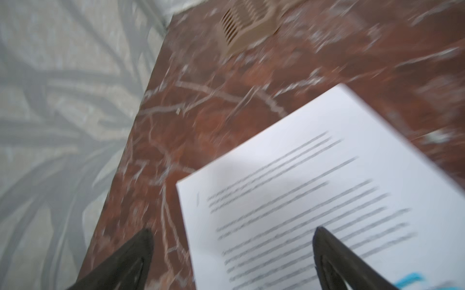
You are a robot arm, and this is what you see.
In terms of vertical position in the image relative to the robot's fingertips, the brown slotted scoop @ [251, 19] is further up.
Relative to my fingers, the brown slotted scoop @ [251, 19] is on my right.
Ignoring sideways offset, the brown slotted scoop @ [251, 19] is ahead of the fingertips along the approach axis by 9.0in.
